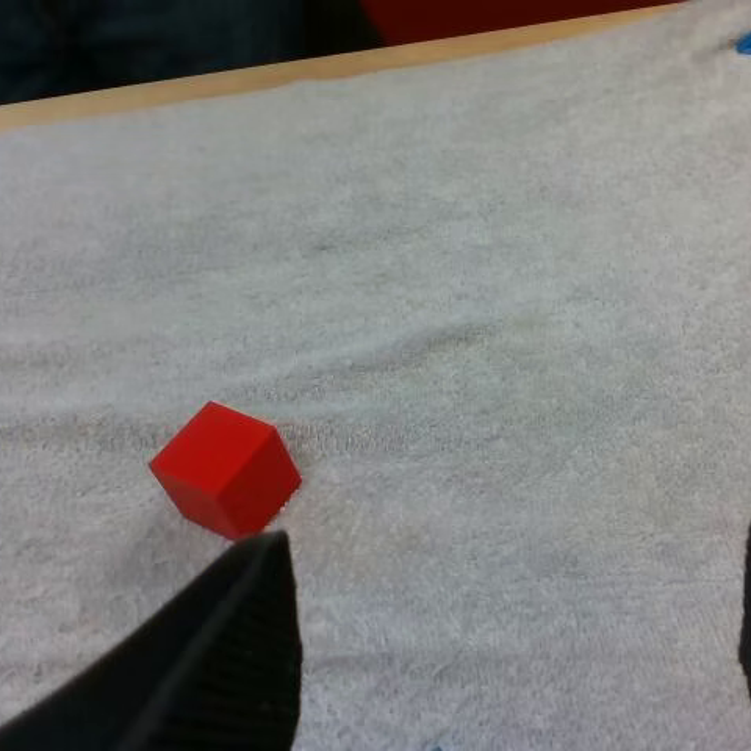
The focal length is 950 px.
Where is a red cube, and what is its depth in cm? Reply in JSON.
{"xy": [227, 470], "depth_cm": 37.6}
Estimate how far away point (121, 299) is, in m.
0.517
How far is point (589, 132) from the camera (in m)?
0.556
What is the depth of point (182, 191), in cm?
58.1
